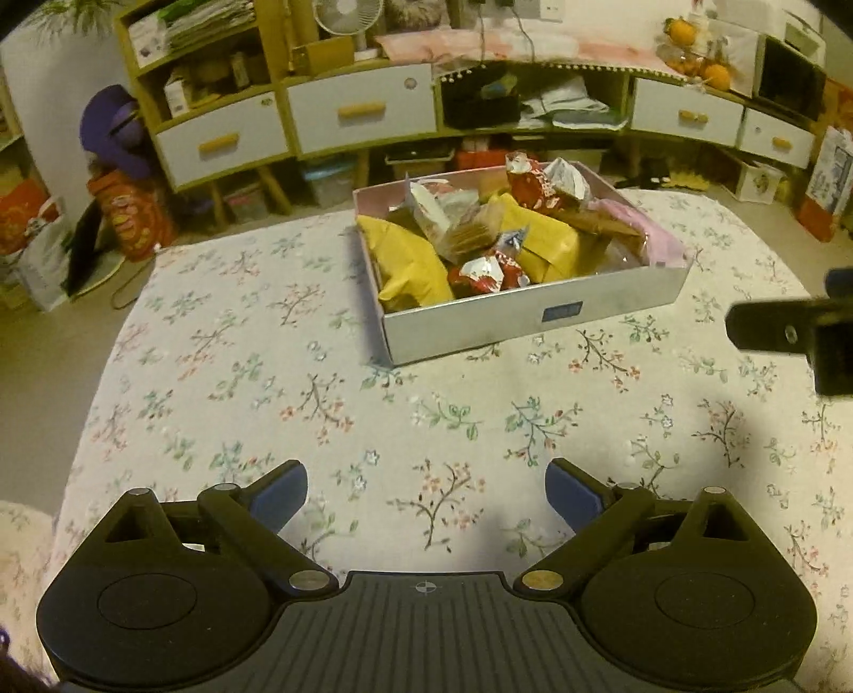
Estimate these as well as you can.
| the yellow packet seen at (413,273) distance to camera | 25.9 cm |
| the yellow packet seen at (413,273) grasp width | 4.3 cm |
